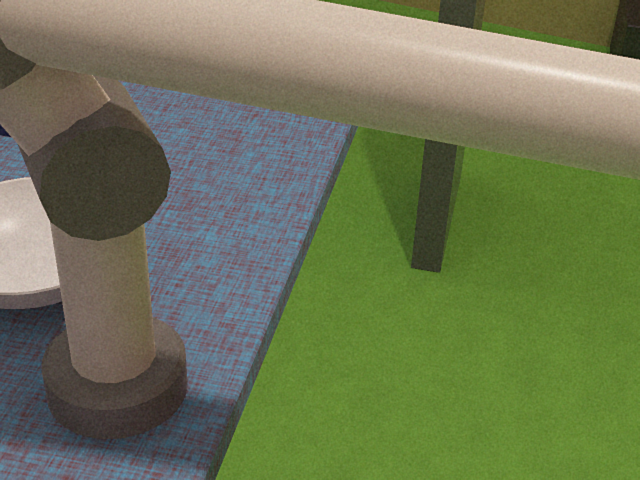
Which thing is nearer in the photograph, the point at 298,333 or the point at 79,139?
the point at 79,139

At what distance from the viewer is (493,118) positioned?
0.456 meters

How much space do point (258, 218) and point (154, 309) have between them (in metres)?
0.145

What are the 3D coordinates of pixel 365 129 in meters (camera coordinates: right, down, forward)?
(0.132, -0.321, 2.880)

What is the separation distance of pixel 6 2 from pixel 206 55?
97mm

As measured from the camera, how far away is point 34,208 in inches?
32.51

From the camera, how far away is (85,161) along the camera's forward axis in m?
0.531

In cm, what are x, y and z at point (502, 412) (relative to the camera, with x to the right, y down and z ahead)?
(36.5, 34.5, 198.0)

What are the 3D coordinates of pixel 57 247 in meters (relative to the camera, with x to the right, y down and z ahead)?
(-0.157, 0.004, 0.594)

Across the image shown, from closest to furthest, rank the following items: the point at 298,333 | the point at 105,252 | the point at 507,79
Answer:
the point at 507,79 → the point at 105,252 → the point at 298,333

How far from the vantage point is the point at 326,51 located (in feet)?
1.497

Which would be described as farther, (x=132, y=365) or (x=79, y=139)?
(x=132, y=365)

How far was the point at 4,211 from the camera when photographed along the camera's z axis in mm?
818

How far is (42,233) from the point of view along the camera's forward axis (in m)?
0.820

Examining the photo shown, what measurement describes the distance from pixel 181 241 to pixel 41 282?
0.121 m

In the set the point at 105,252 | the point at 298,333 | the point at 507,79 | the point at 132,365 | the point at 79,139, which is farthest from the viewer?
the point at 298,333

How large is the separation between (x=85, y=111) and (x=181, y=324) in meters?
0.253

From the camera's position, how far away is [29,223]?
2.698 feet

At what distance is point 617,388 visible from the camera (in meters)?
2.046

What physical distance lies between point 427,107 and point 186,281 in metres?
0.377

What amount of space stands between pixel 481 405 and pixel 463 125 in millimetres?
1601

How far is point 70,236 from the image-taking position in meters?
0.578
